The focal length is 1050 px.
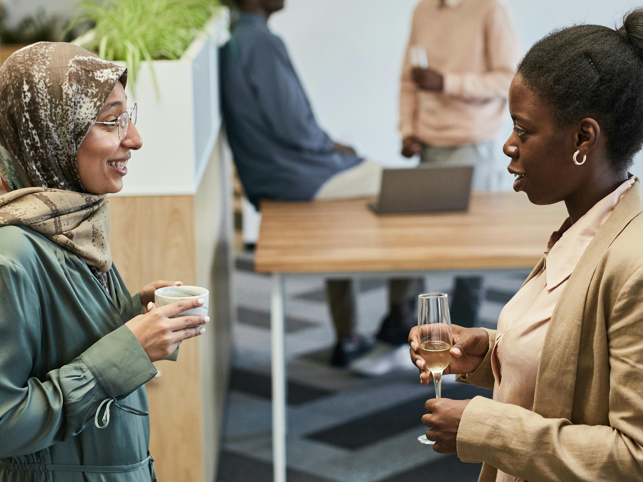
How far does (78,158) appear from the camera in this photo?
62.5 inches

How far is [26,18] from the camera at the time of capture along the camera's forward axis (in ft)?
41.1

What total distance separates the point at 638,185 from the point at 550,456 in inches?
14.4

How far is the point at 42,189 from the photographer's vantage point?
155 cm

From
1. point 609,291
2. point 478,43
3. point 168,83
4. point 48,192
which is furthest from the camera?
point 478,43

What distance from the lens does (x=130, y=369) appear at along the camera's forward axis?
1521mm

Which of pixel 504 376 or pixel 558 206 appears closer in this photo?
pixel 504 376

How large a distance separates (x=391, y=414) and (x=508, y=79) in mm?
1420

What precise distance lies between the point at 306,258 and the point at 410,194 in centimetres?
73

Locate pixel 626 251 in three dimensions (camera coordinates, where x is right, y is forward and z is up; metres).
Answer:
(0.36, 1.24, -0.01)

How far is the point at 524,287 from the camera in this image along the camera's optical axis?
4.86 feet

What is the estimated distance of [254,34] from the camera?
13.1 ft

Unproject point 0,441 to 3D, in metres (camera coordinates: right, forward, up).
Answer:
(-0.43, 1.44, -0.27)

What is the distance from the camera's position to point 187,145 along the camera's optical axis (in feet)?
9.24

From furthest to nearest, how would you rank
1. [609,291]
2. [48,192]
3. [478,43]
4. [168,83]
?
[478,43] → [168,83] → [48,192] → [609,291]

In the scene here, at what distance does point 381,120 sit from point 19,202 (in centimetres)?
516

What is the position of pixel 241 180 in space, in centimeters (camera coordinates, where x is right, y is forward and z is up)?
(-31, 417, 24)

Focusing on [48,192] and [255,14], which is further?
[255,14]

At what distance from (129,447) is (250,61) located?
2555 millimetres

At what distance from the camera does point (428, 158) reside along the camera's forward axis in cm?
453

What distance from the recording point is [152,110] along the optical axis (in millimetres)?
2788

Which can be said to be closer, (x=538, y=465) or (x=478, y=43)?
(x=538, y=465)

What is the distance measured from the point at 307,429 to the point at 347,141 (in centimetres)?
291
